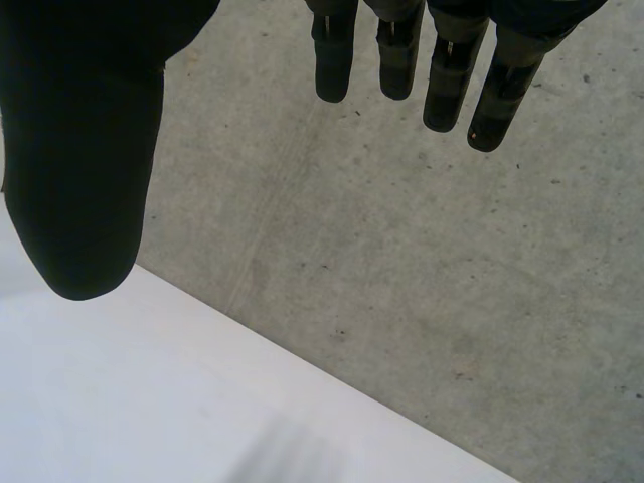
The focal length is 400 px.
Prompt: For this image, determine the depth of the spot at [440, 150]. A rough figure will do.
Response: 63 centimetres

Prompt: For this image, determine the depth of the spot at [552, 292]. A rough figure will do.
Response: 60 centimetres

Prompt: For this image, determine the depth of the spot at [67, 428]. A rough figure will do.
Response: 39 centimetres

